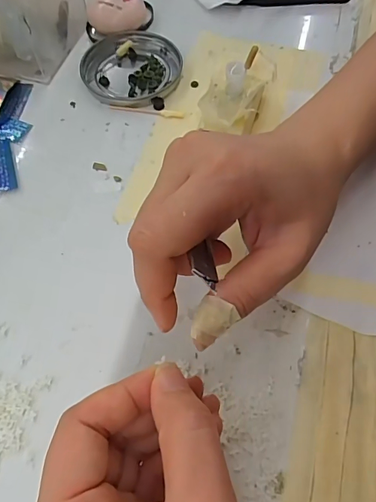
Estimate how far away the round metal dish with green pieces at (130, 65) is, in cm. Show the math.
Edge pixels: (79, 69), (182, 69)
Physical size ≈ 8.3 cm
Size in the image = 182 - 79 = 103 px
Focal length ≈ 410 px
Depth = focal length * physical size / size in the image = 410 * 8.3 / 103 = 33.0 cm
